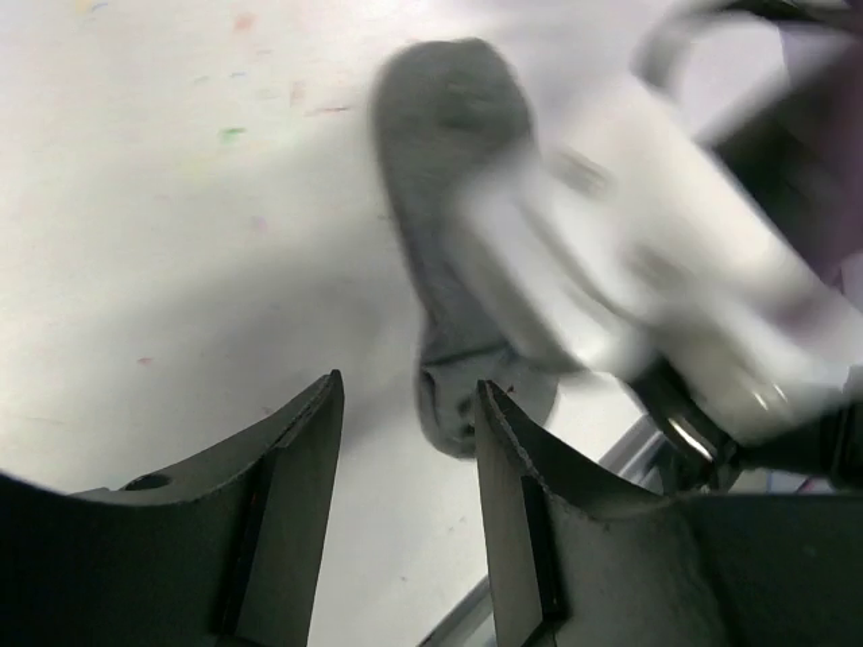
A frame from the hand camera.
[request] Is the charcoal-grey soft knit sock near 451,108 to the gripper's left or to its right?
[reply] right
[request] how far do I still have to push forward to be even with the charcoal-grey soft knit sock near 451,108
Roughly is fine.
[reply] 0.14 m
